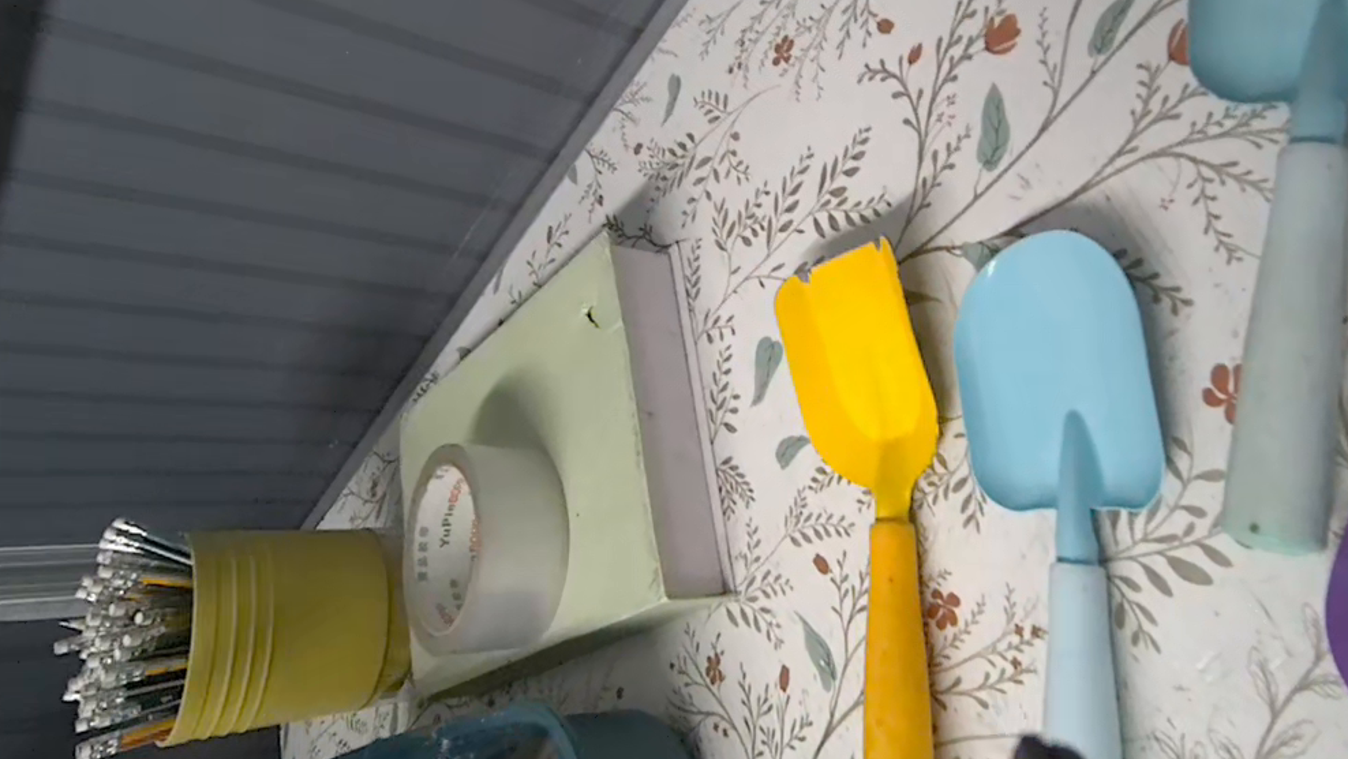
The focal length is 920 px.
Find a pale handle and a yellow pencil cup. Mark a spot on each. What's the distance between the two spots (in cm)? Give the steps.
Pale handle: pixel (1290, 359), depth: about 24.4 cm
Yellow pencil cup: pixel (299, 649), depth: about 55.1 cm
Gap in the image plane: about 46.8 cm
Depth gap = 55.1 - 24.4 = 30.7 cm
Straight-line distance = sqrt(gap in the image plane^2 + depth gap^2) = sqrt(46.8^2 + 30.7^2) = 56.0 cm
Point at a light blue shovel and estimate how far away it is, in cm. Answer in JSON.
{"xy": [1053, 347], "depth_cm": 30.6}
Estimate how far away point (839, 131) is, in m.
0.41
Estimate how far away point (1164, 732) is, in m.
0.27
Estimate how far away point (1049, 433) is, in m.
0.31
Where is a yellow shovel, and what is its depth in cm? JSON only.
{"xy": [853, 359], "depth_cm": 37.3}
